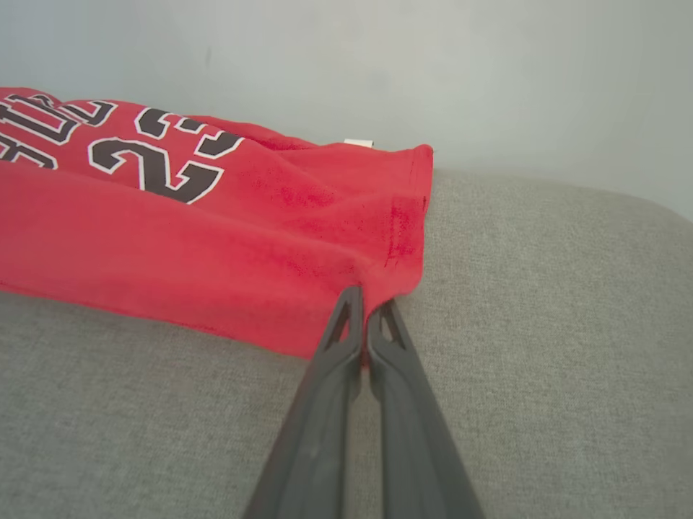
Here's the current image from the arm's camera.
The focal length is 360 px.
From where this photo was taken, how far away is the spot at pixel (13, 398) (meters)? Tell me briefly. The depth of the spot at pixel (13, 398) is 0.164 m.
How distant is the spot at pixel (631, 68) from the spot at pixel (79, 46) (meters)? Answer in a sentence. The distance separating the spot at pixel (79, 46) and the spot at pixel (631, 68) is roughly 0.585 m.
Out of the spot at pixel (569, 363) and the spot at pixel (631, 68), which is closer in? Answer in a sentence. Comparing the spot at pixel (569, 363) and the spot at pixel (631, 68), the smaller distance from the camera belongs to the spot at pixel (569, 363).
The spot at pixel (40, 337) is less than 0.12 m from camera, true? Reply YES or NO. NO
